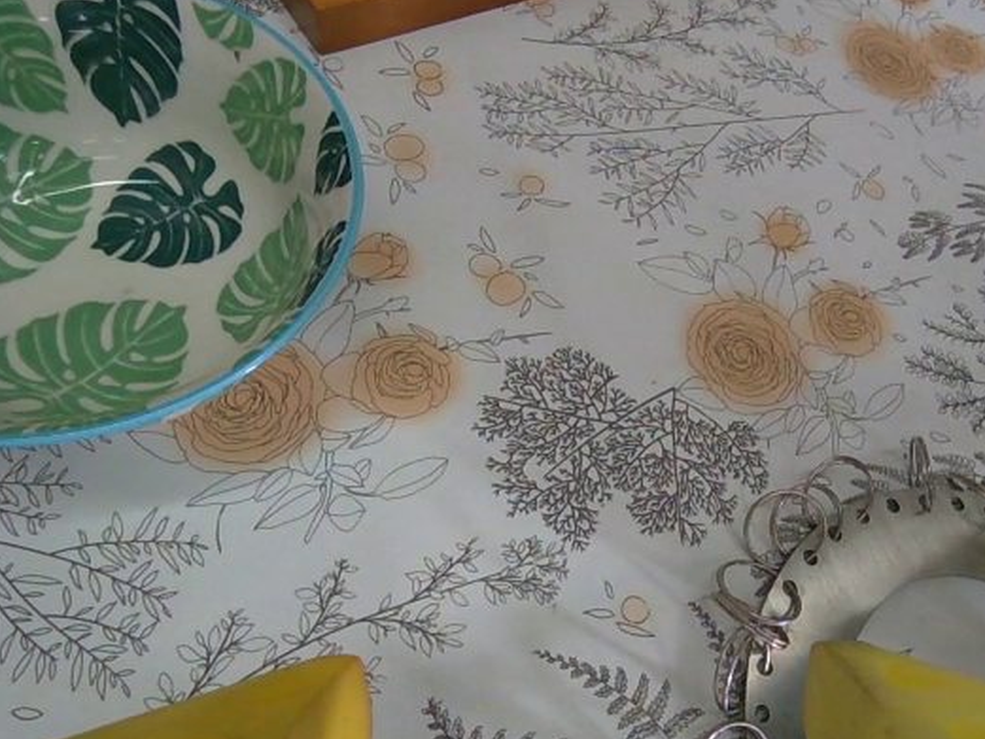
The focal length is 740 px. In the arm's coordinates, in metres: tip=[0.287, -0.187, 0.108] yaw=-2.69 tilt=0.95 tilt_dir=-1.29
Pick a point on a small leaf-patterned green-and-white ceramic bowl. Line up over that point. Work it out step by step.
Small leaf-patterned green-and-white ceramic bowl: at (161, 159)
Spot straight below the gripper: (498, 735)
Offset right in the image ≈ -0.101 m
Offset up in the image ≈ 0.142 m
Image right, in the arm's axes = (cos(yaw), sin(yaw)) = (cos(-2.69), sin(-2.69)) = (-0.900, -0.436)
Image up, in the arm's axes = (-sin(yaw), cos(yaw)) = (0.436, -0.900)
Move = offset right × image right + offset up × image up = -0.101 × (-0.900, -0.436) + 0.142 × (0.436, -0.900) = (0.153, -0.084) m
New position = tip + move = (0.287, -0.187) + (0.153, -0.084) = (0.440, -0.271) m
Distance to move = √(0.153² + (-0.084)²) = 0.175 m
Lined up before the move (within 0.02 m)? 0.175 ≥ 0.02, so no
